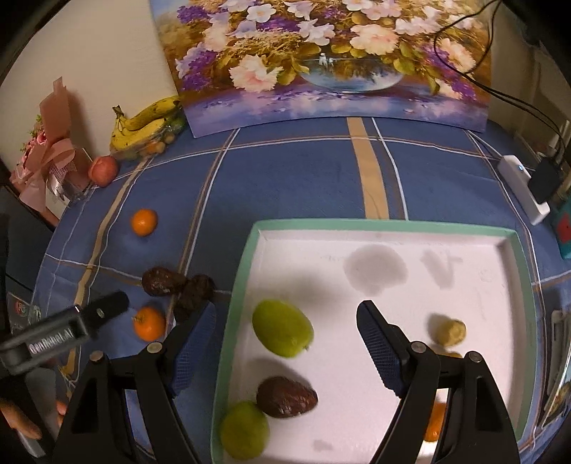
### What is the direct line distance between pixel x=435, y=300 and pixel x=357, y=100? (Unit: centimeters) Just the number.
31.2

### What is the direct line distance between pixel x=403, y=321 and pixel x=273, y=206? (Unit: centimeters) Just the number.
17.6

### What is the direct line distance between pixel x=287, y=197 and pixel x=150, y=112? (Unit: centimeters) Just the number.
36.4

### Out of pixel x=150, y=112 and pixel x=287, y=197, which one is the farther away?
pixel x=150, y=112

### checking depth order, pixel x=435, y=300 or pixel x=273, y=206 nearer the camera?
pixel x=435, y=300

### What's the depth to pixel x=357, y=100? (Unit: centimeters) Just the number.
28.6

